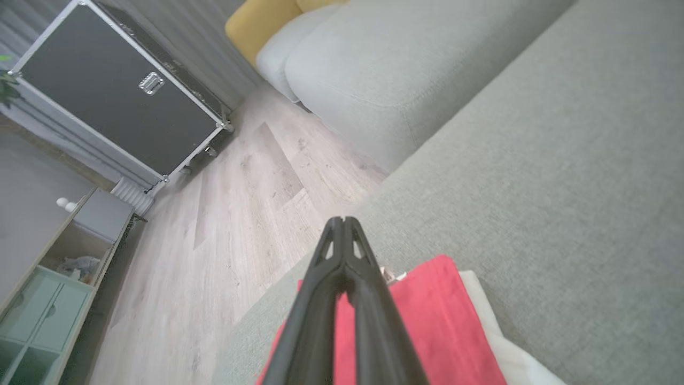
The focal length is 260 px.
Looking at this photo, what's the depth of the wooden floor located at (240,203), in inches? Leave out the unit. 56.2
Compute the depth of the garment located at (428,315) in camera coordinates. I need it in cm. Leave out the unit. 14.9
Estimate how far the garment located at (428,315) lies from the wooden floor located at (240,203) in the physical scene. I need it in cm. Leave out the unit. 141.5
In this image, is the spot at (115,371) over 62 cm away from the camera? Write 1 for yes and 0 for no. 1
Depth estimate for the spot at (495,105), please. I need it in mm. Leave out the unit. 287
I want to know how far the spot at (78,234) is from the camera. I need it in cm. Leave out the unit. 178.6
